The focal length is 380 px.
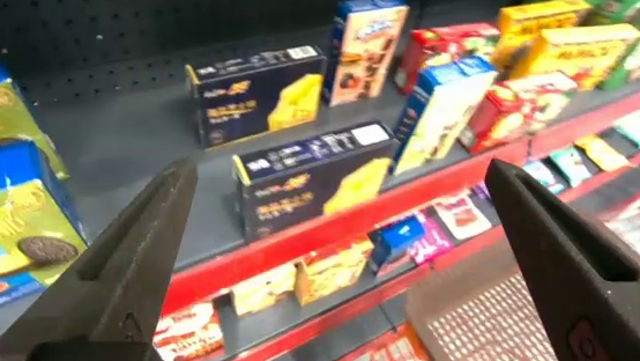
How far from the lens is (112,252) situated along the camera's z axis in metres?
0.079

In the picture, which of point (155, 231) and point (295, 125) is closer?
point (155, 231)

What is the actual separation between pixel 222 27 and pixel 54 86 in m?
0.243

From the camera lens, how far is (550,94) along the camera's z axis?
1.660 feet

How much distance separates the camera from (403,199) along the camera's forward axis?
1.657 ft

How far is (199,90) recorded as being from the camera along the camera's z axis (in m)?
0.421

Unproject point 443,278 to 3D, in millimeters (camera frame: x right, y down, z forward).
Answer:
(159, 127, 492)

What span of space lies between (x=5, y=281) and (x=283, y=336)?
0.582 m

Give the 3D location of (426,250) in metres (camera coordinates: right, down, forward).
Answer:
(0.273, 0.181, 0.978)

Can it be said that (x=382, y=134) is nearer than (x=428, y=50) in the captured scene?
Yes

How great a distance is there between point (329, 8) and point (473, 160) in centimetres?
34.5

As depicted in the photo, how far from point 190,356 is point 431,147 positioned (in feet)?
1.843

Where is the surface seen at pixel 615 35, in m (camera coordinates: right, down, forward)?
(0.465, -0.229, 0.594)

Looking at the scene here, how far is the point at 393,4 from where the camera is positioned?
1.570ft

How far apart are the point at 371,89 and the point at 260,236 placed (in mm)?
300

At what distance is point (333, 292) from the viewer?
87.5cm

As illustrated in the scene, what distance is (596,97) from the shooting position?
673mm

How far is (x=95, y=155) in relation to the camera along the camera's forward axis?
471mm

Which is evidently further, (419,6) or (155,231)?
(419,6)

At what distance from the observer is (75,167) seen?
0.456 m

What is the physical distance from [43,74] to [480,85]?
54.4 centimetres

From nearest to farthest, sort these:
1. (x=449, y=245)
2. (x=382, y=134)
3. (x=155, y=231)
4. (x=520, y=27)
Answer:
(x=155, y=231) < (x=382, y=134) < (x=520, y=27) < (x=449, y=245)

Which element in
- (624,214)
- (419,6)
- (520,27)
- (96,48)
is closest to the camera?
(96,48)
